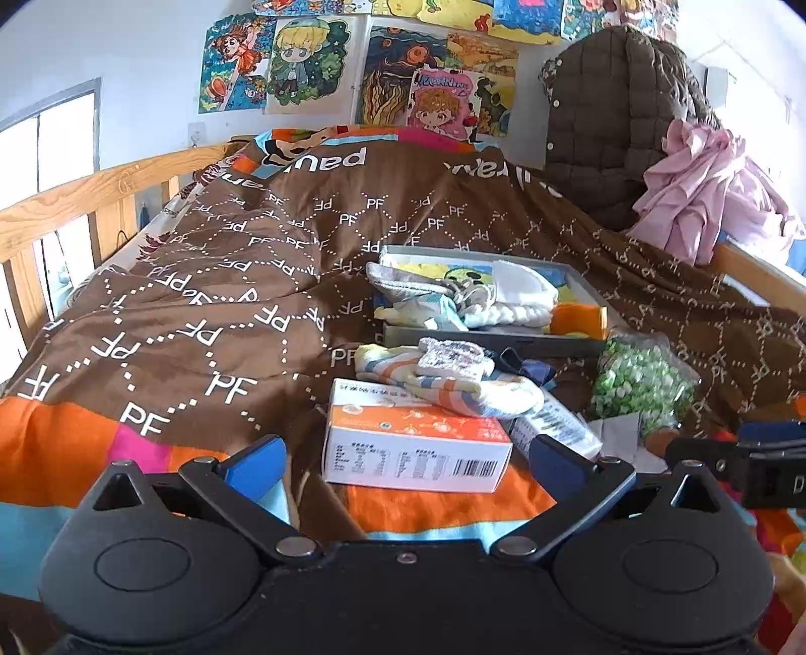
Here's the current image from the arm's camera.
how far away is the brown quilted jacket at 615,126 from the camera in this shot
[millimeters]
Looks like 770mm.
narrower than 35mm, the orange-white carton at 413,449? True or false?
false
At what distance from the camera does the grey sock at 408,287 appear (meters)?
Close to 0.439m.
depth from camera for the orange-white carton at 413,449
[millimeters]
245mm or so.
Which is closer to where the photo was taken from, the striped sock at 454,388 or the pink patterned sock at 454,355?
Closer: the striped sock
